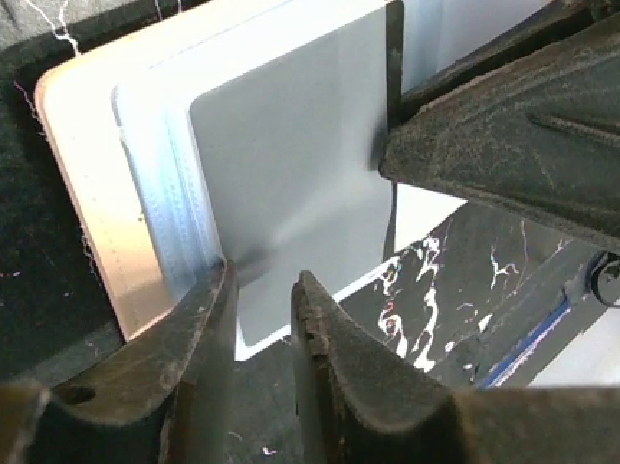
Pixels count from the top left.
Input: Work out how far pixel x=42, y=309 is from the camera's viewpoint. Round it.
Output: 13cm
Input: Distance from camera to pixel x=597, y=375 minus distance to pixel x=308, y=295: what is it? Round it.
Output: 44cm
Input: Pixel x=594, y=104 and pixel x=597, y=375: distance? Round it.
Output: 49cm
